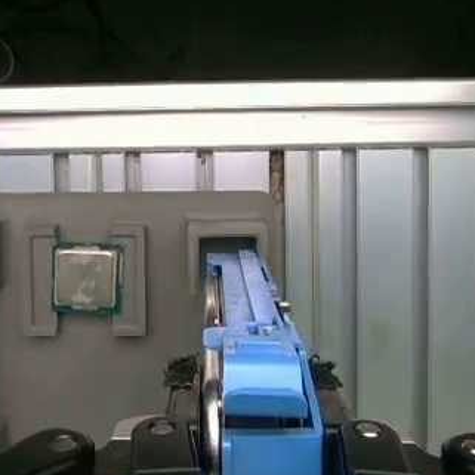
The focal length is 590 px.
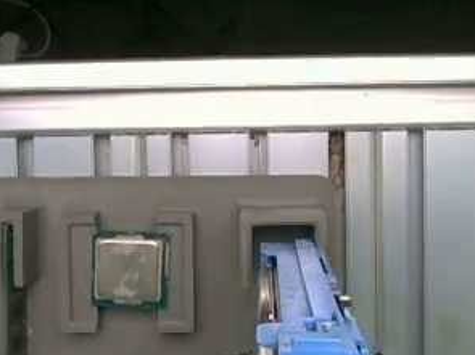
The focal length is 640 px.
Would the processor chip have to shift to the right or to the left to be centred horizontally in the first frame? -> right
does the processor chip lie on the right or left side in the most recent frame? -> left
